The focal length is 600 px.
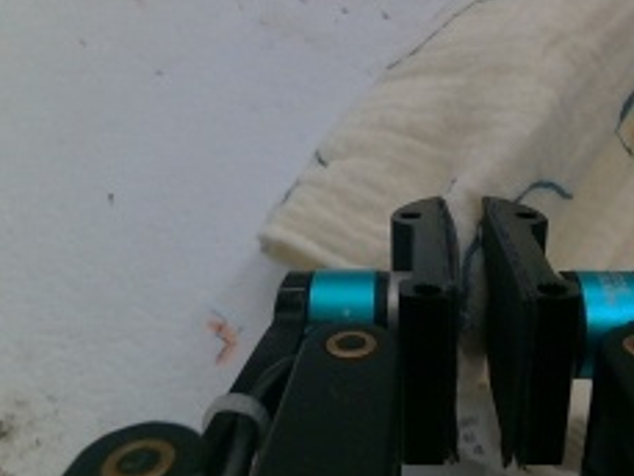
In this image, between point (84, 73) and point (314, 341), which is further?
point (84, 73)

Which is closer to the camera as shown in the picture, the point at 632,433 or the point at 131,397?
the point at 632,433

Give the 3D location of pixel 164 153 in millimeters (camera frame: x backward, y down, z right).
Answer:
(-176, -24, -42)

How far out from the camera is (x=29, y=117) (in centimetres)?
18.9

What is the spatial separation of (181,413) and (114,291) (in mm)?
36

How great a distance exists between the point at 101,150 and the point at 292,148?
0.177ft

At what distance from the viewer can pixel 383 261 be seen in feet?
0.389

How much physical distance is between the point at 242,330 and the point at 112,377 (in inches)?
1.17

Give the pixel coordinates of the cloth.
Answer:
[566, 67]

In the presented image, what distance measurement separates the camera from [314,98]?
18.2cm

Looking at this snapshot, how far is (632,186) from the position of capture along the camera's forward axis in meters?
0.154

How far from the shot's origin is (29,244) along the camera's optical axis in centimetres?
16.4

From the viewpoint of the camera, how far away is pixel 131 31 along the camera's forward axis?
0.206 m

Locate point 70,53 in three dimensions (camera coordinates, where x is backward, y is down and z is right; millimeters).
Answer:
(-203, -59, -78)

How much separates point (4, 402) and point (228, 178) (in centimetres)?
7.3

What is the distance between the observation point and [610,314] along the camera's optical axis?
2.90 inches

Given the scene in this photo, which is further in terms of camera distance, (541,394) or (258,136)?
(258,136)

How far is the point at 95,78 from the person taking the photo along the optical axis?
0.642 feet
